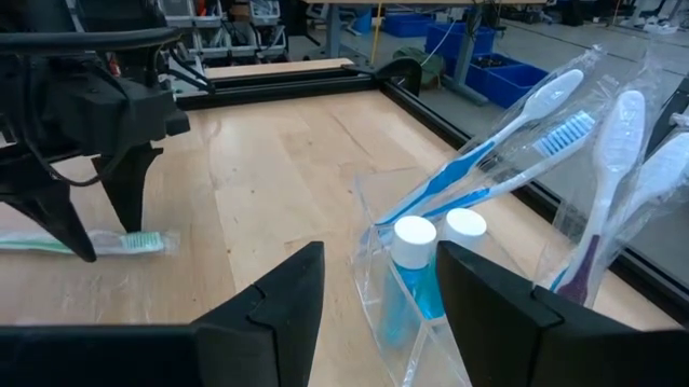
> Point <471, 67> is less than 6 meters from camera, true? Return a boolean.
true
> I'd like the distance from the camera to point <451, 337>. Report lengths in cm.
17.5
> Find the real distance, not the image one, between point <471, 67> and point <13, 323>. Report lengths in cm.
322.0
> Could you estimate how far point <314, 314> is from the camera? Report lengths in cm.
8.8
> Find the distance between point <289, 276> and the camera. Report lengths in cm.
7.8
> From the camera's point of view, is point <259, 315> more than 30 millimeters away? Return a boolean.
true
